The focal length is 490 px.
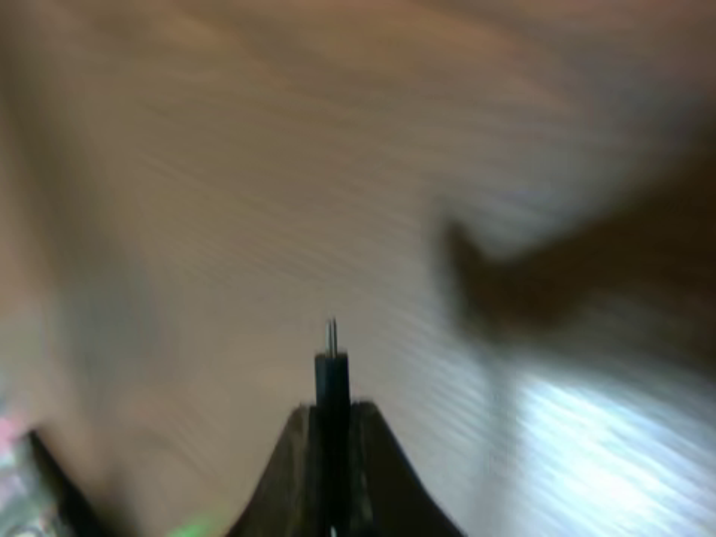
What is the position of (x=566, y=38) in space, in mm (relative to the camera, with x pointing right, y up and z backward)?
(33, 36, -78)

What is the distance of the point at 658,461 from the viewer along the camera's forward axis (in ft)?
0.292

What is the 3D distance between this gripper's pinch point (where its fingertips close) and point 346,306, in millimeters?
41

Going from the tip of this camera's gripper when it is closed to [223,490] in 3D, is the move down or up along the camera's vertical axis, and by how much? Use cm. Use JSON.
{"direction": "down", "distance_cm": 6.3}

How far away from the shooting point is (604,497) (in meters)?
0.098

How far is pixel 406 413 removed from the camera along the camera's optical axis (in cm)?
12.5

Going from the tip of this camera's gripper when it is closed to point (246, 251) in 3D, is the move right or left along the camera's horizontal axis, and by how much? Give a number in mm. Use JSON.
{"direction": "left", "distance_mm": 27}

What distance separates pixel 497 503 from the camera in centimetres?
11.5

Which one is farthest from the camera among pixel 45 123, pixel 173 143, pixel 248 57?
pixel 45 123

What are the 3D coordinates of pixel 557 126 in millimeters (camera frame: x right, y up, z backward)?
(33, 24, -83)

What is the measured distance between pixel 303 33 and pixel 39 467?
49.2cm

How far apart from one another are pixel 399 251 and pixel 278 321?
0.054m

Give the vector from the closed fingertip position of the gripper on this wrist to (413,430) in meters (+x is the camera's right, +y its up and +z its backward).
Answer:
(0.022, -0.007, -0.031)

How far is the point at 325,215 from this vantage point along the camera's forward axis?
4.82 inches

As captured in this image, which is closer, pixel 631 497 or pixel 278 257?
pixel 631 497

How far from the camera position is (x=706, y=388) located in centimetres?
8.1

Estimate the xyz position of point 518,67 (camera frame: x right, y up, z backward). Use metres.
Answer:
(0.027, 0.034, -0.084)

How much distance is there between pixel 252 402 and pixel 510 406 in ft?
0.322

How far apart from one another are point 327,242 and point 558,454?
7.0cm

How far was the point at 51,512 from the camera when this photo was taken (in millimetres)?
399

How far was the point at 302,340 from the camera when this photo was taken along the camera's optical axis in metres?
0.143

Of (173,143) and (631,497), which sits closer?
(631,497)

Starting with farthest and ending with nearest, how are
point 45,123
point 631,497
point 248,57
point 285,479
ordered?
1. point 45,123
2. point 248,57
3. point 631,497
4. point 285,479

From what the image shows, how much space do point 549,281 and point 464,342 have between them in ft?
0.079

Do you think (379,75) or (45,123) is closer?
(379,75)

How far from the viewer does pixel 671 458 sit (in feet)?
0.287

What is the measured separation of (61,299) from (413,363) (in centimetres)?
25.1
